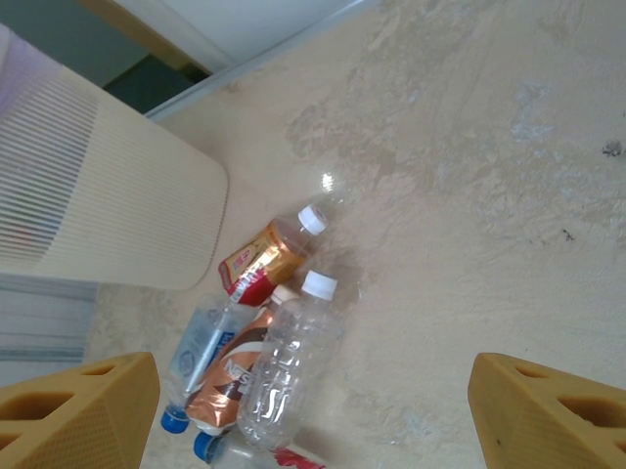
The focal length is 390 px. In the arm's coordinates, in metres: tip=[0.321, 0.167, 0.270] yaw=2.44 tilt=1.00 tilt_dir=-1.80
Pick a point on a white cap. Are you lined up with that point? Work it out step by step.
White cap: at (318, 285)
Spot straight below the gripper: (516, 380)
Gap right in the picture ≈ -0.148 m
Gap up in the picture ≈ 0.084 m
Picture right, in the arm's axes = (cos(yaw), sin(yaw)) = (cos(2.44), sin(2.44)) = (-0.764, 0.645)
Picture up, in the arm's axes = (-sin(yaw), cos(yaw)) = (-0.645, -0.764)
Move = gap right × picture right + gap up × picture up = -0.148 × (-0.764, 0.645) + 0.084 × (-0.645, -0.764) = (0.059, -0.160) m
Target = tip + move = (0.321, 0.167) + (0.059, -0.160) = (0.380, 0.007) m
Distance to move = √(0.059² + (-0.160)²) = 0.171 m
Lined up (within 0.02 m)? 0.171 ≥ 0.02, so no
